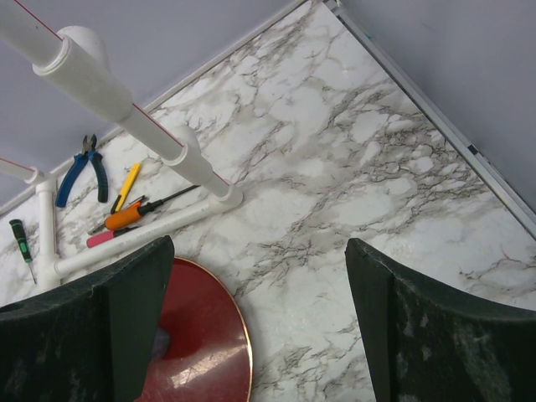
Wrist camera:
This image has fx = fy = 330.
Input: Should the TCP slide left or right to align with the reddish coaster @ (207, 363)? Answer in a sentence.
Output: To grasp the reddish coaster @ (207, 363), the jaws have to slide left.
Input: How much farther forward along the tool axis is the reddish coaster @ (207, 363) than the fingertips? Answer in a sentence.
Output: Projected onto the approach axis, the distance from the fingertips to the reddish coaster @ (207, 363) comes to 4.1cm.
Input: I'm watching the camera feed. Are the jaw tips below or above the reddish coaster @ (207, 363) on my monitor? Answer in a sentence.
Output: The jaw tips appear above the reddish coaster @ (207, 363) in the image.
